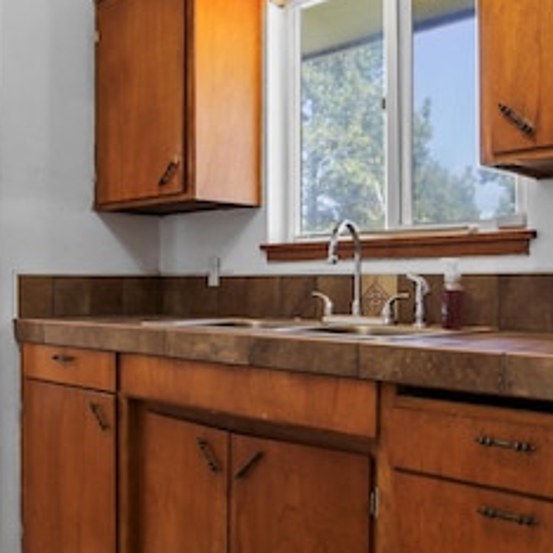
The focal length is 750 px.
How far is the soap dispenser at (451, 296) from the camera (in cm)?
199.2
